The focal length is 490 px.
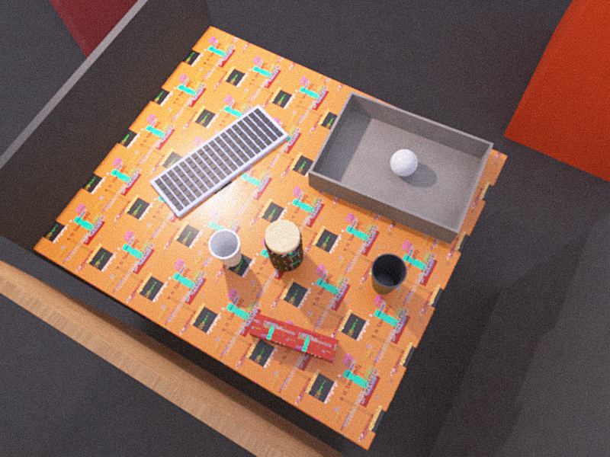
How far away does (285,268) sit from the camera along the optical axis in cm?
114.9

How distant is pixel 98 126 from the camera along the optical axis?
1230 millimetres

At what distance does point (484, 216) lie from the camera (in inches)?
85.99

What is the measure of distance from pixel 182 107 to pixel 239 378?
1.11 m

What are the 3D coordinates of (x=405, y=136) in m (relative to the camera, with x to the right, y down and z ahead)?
(0.265, -0.243, 1.303)

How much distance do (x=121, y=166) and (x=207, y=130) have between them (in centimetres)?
24.3

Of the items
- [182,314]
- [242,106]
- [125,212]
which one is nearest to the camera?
[182,314]

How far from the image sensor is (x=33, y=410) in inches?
76.44

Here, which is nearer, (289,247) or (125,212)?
(289,247)

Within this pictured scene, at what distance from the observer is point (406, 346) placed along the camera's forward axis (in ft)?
3.63

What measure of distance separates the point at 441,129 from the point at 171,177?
696 mm

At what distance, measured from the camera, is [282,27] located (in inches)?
102.86

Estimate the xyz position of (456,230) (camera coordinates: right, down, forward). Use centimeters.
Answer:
(34.6, 0.4, 112.6)

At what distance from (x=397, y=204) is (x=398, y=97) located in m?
1.35

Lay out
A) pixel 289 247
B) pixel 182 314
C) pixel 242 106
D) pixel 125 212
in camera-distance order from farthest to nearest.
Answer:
1. pixel 242 106
2. pixel 125 212
3. pixel 182 314
4. pixel 289 247

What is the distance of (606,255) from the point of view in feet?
3.81

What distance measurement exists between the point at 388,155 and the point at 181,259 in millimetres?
587

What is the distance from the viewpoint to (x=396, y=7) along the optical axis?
2.64m

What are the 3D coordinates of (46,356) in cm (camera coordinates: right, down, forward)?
(-105.7, 52.6, 201.7)

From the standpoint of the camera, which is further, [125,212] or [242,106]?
[242,106]

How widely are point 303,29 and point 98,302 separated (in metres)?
1.70

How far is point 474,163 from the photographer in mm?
1268

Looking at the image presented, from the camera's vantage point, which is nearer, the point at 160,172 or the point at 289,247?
the point at 289,247
